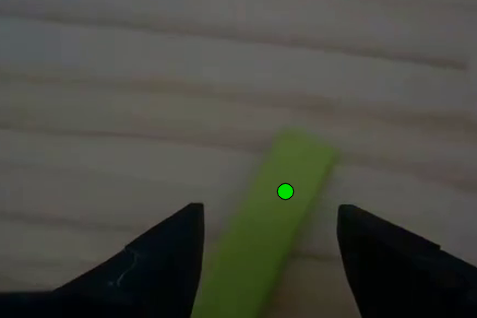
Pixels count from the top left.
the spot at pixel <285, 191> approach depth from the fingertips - 1.9 centimeters.
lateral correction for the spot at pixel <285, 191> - 0.6 centimeters right.
